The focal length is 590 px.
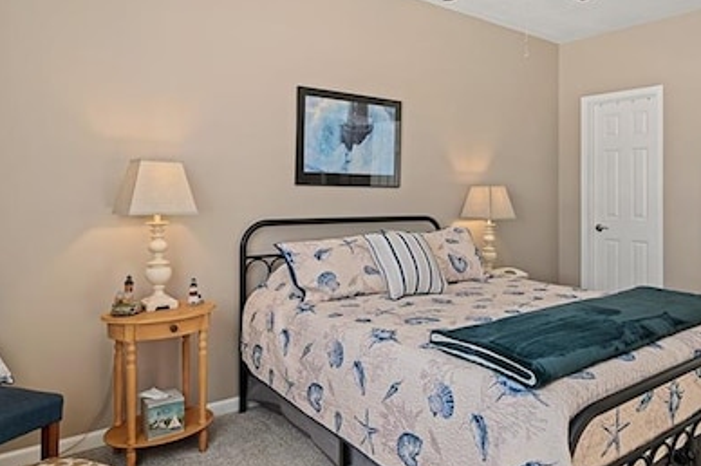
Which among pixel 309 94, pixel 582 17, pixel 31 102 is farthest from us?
pixel 582 17

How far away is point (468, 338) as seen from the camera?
7.00 ft

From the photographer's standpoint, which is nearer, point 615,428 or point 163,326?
point 615,428

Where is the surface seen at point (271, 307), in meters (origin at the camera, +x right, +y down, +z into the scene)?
(-0.41, 0.40, 3.35)

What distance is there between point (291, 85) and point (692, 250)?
3.41m

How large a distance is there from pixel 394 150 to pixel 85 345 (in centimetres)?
228

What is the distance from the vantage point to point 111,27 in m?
3.20

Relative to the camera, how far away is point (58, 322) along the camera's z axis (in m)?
3.17

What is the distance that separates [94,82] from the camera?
125 inches

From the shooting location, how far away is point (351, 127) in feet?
13.4

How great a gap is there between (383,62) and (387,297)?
181cm

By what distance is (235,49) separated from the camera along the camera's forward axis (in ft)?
11.8

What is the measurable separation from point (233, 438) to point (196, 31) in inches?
88.4

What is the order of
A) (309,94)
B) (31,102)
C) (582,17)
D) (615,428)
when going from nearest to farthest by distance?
(615,428)
(31,102)
(309,94)
(582,17)

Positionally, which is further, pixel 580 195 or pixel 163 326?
pixel 580 195

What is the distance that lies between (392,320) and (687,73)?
3.49 m

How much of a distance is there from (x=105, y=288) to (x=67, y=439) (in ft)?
2.45

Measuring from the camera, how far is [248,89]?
3.67m

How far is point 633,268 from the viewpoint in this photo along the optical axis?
196 inches

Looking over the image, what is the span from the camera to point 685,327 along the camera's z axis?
7.77ft

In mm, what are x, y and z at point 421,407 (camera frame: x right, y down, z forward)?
(264, 620, 2178)

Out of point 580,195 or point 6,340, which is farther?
point 580,195

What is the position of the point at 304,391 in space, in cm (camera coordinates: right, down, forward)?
(-20, 74, 294)
